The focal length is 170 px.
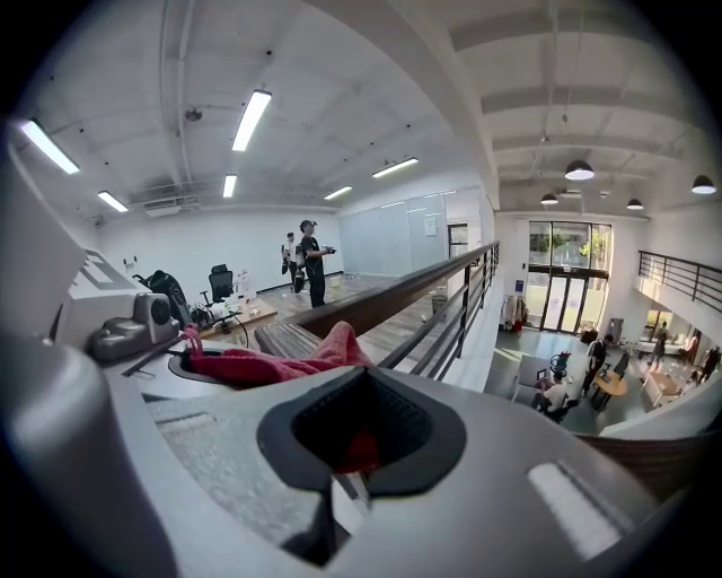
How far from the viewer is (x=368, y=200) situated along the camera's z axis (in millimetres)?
5137

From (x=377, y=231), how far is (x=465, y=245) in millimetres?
3805

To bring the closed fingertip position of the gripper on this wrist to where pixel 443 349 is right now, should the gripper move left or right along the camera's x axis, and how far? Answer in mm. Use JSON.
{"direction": "right", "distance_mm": 493}

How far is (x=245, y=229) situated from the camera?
168.93 inches

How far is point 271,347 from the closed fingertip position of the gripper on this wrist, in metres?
0.16

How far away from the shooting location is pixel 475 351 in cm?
130.5

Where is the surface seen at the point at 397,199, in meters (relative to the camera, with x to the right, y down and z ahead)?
(0.863, -2.417, 4.561)

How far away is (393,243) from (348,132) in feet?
10.09

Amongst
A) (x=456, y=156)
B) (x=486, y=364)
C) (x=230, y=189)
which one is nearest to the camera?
(x=486, y=364)

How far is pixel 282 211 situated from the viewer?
4.97m

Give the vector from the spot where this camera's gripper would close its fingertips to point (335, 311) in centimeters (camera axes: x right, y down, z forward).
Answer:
(-5.0, -0.4, 19.1)

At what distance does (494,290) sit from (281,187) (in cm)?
620.2

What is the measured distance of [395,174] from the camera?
4.38m

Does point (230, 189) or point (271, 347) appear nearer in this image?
point (271, 347)

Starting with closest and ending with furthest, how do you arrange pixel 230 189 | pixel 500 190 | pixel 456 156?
pixel 230 189
pixel 456 156
pixel 500 190

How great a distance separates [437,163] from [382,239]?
103.20 inches

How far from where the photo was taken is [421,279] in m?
0.51

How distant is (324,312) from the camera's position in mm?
293

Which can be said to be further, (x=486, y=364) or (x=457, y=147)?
(x=457, y=147)

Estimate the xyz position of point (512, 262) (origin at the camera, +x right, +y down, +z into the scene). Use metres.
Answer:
(5.309, -0.767, 5.106)

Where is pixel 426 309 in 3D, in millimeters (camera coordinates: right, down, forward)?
(964, 429, 2659)

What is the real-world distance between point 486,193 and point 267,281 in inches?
252.32

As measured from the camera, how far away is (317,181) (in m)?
4.92

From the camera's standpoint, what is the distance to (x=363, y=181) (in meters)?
5.07

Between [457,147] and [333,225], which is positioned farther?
[333,225]

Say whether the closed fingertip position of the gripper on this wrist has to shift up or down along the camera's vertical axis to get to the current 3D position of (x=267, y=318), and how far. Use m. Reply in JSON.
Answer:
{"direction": "down", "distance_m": 0.195}

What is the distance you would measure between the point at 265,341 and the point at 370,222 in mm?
5447
